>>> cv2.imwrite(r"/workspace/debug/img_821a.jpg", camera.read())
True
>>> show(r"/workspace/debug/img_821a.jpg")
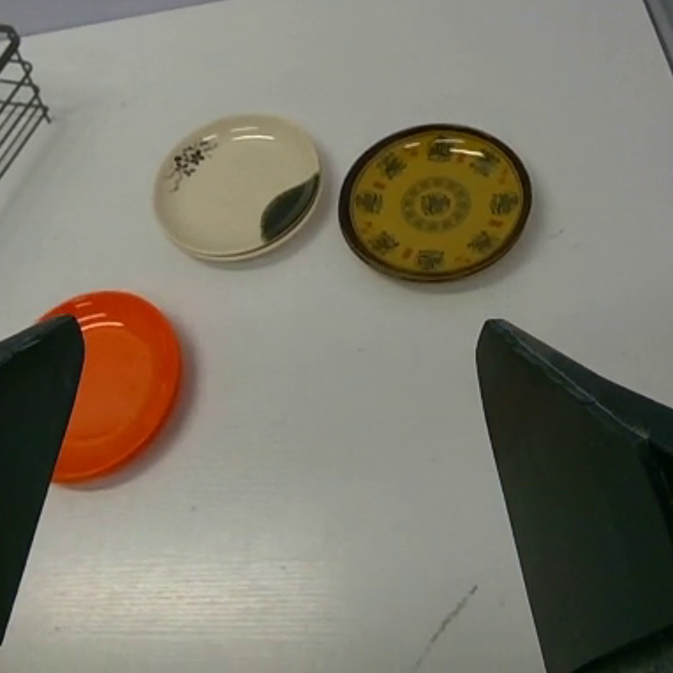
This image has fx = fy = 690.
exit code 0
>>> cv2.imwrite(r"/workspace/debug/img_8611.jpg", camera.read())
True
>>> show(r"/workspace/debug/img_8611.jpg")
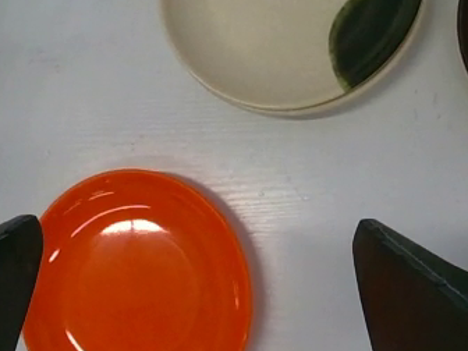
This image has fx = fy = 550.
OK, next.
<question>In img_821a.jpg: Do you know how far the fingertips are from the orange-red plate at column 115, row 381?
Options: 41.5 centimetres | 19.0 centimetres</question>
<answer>41.5 centimetres</answer>
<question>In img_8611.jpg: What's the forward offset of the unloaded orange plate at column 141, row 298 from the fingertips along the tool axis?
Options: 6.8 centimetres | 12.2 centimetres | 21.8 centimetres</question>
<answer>6.8 centimetres</answer>
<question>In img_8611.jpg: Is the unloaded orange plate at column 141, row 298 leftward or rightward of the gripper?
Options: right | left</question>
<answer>left</answer>
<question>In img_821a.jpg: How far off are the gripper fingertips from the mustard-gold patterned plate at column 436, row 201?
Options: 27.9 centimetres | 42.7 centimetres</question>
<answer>42.7 centimetres</answer>
